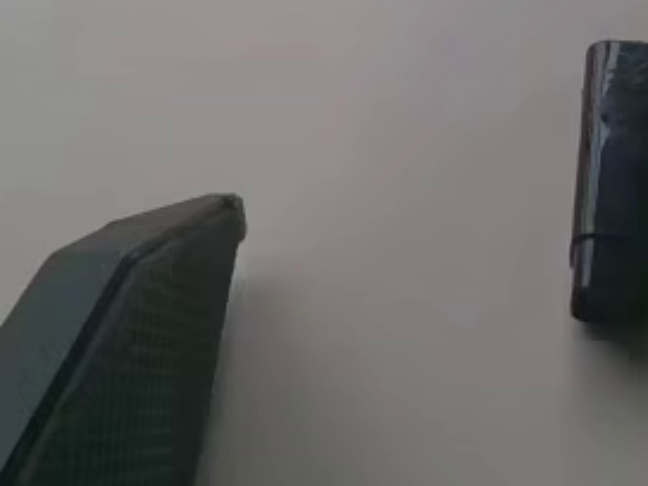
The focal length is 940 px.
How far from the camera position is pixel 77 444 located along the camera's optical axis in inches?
2.68

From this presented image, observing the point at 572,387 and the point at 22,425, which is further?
the point at 572,387

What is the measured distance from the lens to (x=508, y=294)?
0.338 feet

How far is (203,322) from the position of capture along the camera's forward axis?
9.0 cm

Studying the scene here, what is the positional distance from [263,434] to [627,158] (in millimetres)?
47

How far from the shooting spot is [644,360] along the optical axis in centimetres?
9.7

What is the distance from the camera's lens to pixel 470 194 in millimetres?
109

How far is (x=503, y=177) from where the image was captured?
0.109 metres

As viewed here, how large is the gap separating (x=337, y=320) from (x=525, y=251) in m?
0.022

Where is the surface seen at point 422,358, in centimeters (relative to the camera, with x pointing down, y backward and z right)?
(1.2, -10.2, 1.1)

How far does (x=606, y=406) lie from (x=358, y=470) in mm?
26

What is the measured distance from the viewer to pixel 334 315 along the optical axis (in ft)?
0.347

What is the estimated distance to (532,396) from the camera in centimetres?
9.8

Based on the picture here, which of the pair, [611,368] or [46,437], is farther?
[611,368]

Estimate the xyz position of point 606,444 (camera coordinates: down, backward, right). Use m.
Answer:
(0.020, -0.094, 0.029)

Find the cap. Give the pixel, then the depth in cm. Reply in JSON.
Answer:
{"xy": [620, 179], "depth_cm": 9.3}

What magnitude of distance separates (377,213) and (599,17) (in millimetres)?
39
